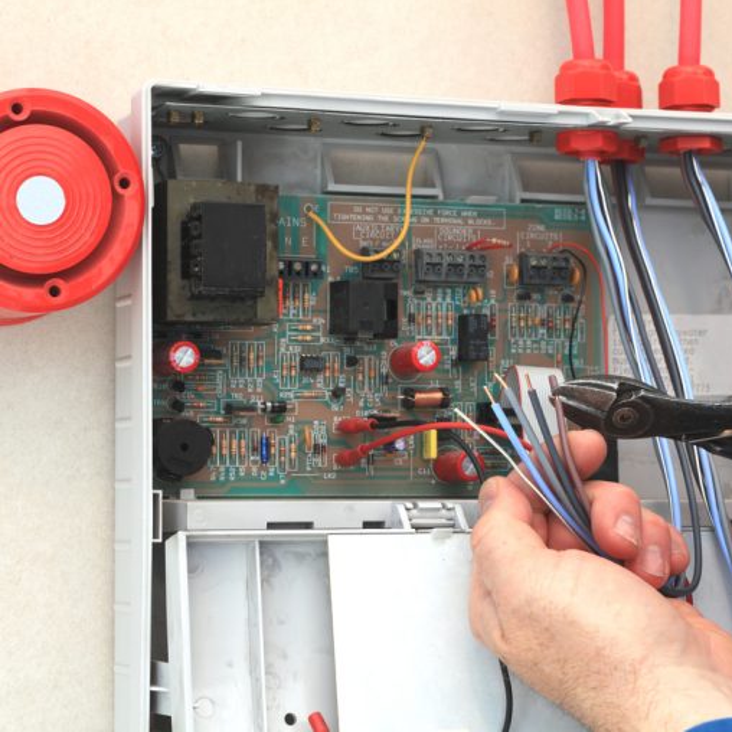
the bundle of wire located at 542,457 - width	2.7 centimetres
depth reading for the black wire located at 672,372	99.1 centimetres
